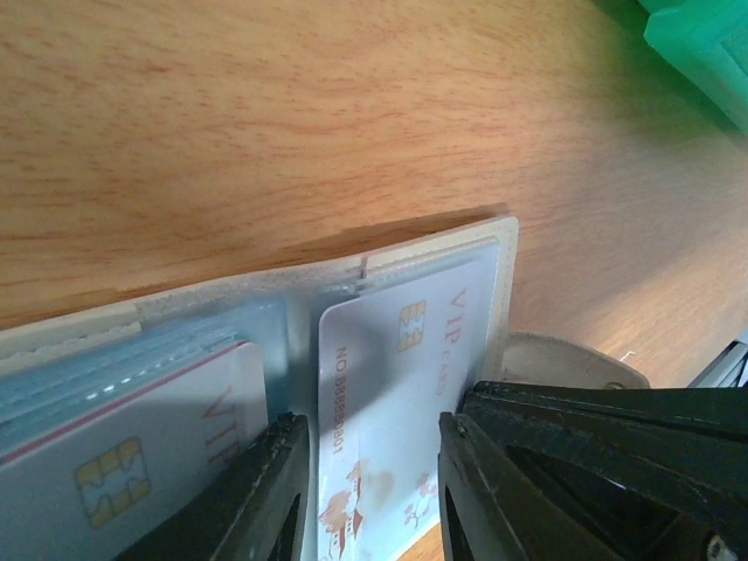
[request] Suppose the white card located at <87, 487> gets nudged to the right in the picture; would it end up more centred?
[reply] yes
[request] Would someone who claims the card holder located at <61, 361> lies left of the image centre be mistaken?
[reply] no
